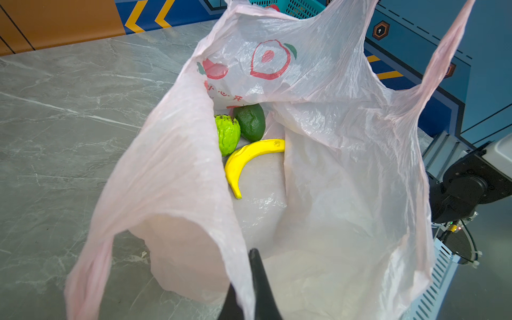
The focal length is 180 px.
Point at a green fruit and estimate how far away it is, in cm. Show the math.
Pixel: (228, 127)
Endpoints: (226, 115), (232, 152)
Apparent span = √((232 - 226)² + (152 - 115)²) = 37 px
Actual span ≈ 6.1 cm
Distance = focal length × actual span / apparent span = 180 × 6.1 / 37 = 29.7 cm
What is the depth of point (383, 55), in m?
0.56
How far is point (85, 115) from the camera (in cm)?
34.6
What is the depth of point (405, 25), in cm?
49.6
